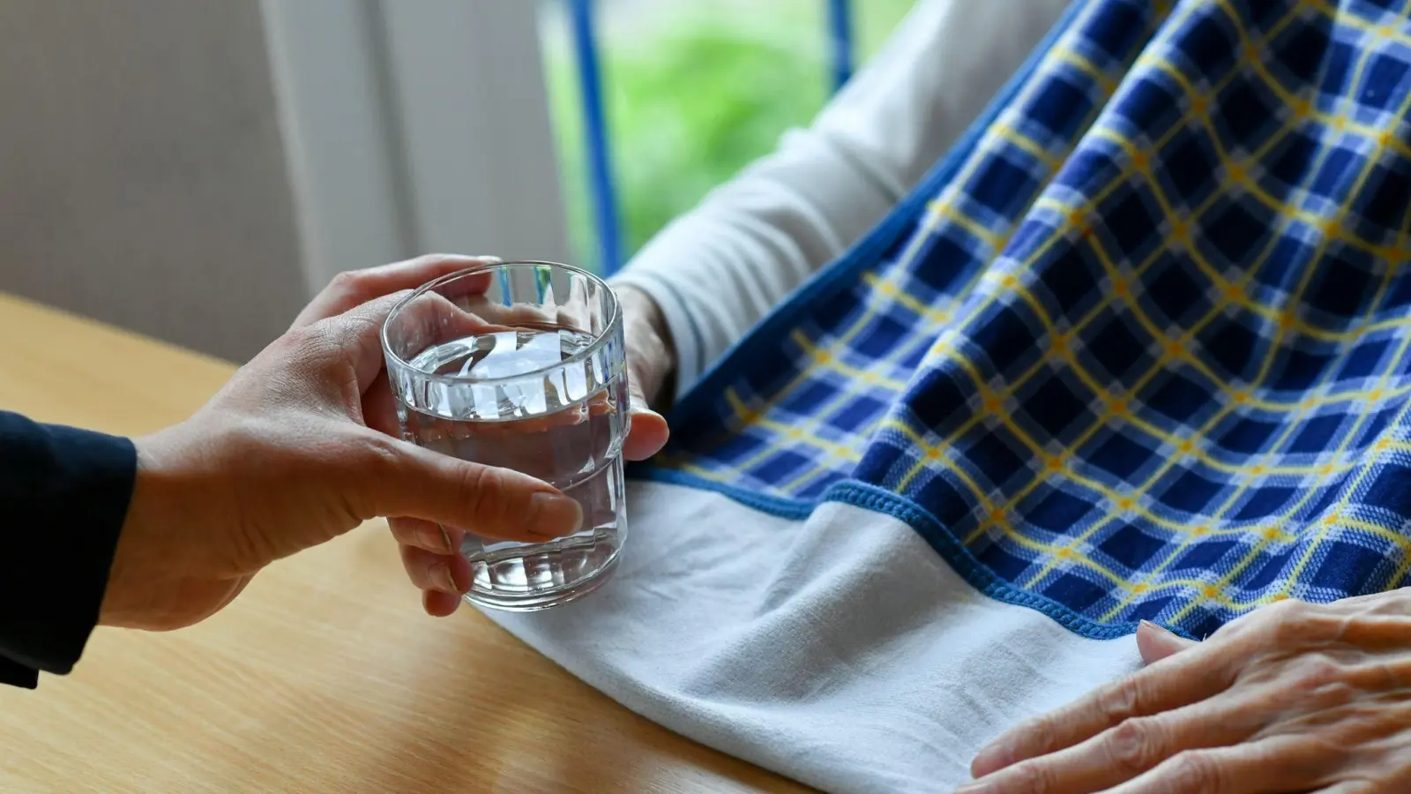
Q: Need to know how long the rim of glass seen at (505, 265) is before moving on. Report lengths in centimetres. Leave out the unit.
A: 7.1
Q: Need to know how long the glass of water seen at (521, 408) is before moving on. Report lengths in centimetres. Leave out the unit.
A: 10.3
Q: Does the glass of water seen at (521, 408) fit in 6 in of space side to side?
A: Yes
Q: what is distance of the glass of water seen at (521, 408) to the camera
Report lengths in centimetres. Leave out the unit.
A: 59.2
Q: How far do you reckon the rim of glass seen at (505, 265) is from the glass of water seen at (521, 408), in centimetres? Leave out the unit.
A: 6.6
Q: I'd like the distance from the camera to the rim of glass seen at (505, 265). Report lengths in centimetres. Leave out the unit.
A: 64.0
